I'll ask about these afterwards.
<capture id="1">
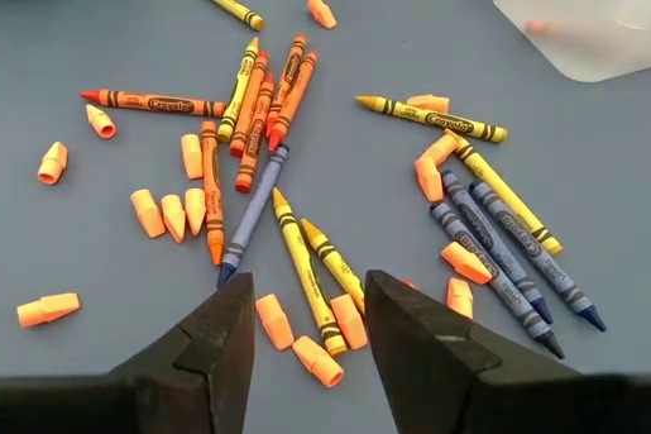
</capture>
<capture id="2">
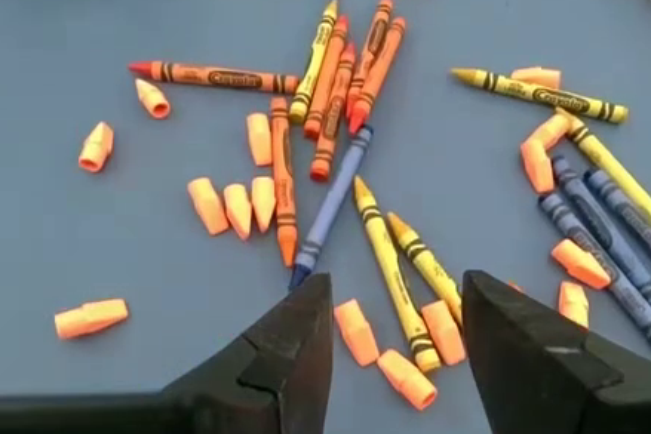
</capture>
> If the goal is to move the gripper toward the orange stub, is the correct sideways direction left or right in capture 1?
Left
